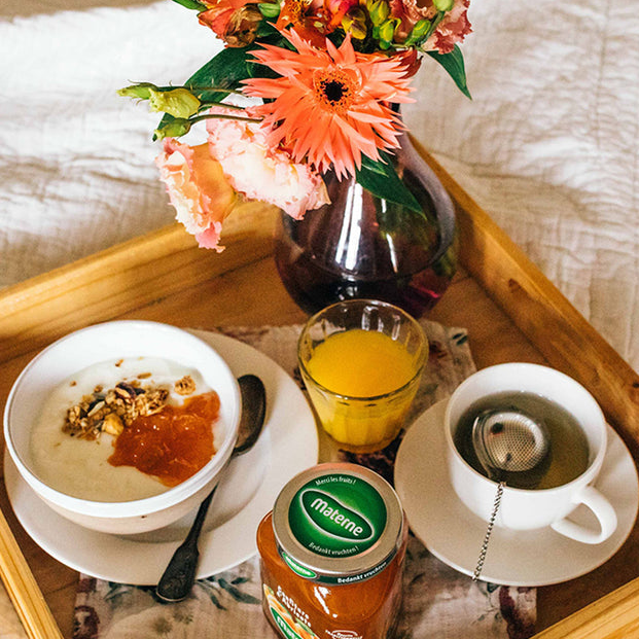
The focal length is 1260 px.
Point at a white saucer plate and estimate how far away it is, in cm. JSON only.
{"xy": [226, 506], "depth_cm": 79.8}
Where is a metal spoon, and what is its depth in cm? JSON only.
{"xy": [189, 547], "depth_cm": 76.6}
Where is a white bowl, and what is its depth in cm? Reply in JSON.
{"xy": [117, 349], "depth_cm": 82.9}
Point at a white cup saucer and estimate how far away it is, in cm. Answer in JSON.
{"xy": [503, 544], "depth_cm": 76.8}
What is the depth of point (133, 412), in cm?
78.9
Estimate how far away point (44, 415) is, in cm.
79.7
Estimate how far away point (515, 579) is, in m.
0.752
